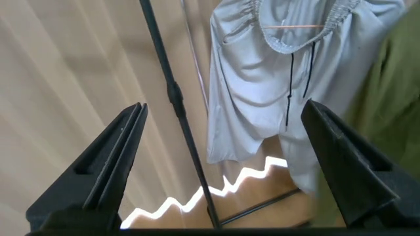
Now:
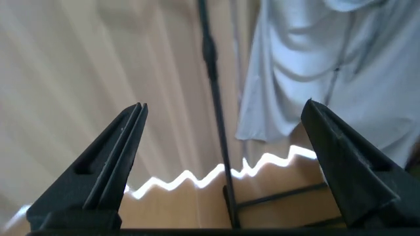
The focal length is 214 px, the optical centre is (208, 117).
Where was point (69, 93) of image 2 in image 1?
[42, 140]
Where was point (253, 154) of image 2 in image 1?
[232, 171]
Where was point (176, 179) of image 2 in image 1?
[161, 206]
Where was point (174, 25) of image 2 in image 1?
[140, 67]
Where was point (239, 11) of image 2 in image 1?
[199, 48]
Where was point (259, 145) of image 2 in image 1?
[235, 163]
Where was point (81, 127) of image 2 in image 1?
[57, 171]
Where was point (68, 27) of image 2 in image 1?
[36, 80]
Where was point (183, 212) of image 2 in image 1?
out of view
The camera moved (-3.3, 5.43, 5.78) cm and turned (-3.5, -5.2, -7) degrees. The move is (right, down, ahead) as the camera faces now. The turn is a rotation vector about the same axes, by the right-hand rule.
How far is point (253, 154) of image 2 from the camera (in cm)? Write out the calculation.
Same point in image 1: (232, 171)
Lens distortion: small
Without the rotation = (232, 171) rotated by (3.5, 5.2, 7) degrees = (245, 162)
Shift in x = 245 - 253 = -8 px, too small to triangulate
Depth ≈ 121.5 cm
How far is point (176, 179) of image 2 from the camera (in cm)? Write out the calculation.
Same point in image 1: (161, 206)
Lens distortion: small
Without the rotation = (161, 206) rotated by (3.5, 5.2, 7) degrees = (173, 185)
Shift in y = 185 - 179 = 6 px, too small to triangulate
Depth ≈ 120.5 cm
